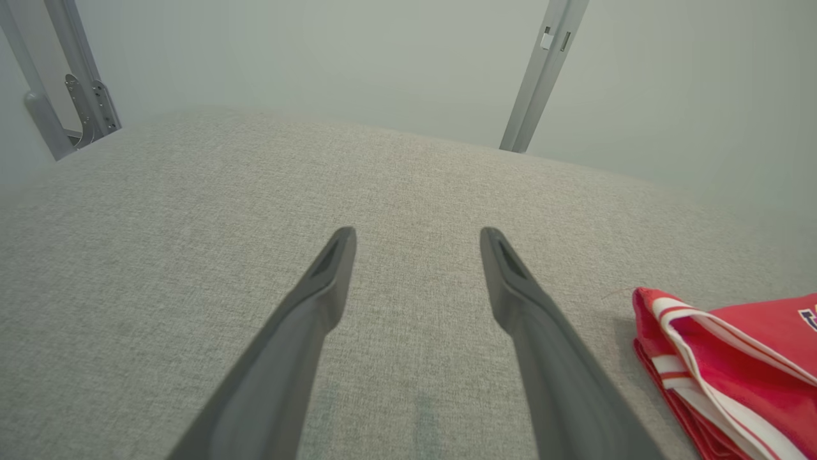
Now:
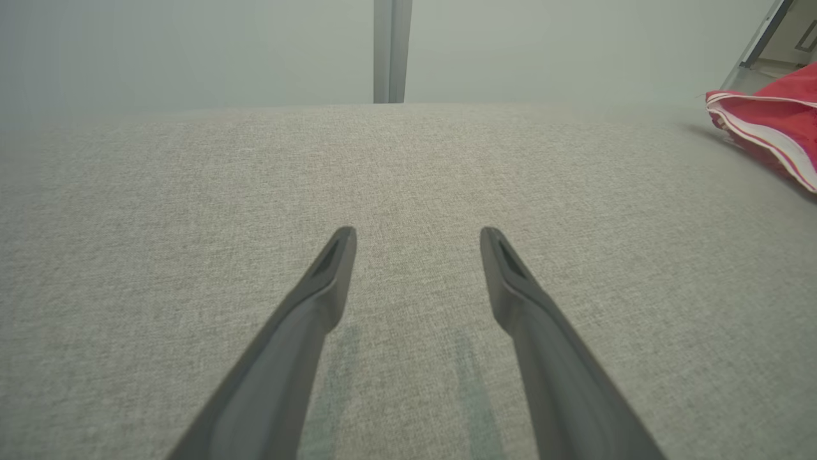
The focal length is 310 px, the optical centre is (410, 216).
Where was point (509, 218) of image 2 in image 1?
[632, 271]
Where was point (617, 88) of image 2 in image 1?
[750, 184]
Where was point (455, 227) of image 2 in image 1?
[589, 264]
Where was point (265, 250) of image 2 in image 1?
[460, 241]
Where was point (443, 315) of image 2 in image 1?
[578, 317]
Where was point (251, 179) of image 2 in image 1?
[443, 191]
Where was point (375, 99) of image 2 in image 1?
[503, 143]
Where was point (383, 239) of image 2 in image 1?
[537, 257]
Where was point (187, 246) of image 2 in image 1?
[412, 225]
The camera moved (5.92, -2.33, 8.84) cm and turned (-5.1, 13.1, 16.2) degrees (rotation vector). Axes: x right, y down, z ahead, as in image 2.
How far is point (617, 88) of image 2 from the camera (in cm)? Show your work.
In image 1: (750, 184)
Lens distortion: too large to triangulate
Estimated depth ≈ 79.8 cm
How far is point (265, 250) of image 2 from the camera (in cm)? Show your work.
In image 1: (460, 241)
Lens distortion: small
Without the rotation = (460, 241) rotated by (5.1, -13.1, -16.2) degrees = (391, 209)
Shift in x = 391 - 265 = 126 px
Pixels from centre = 391 - 410 = -19 px
Depth = (focal length × move right - pixels from centre × move ahead) / shift = (310 × 5.92 - (-19) × 8.84) / 126 = (1835.2 - (-167.96)) / 126 = 2003.16 / 126 = 15.9 cm
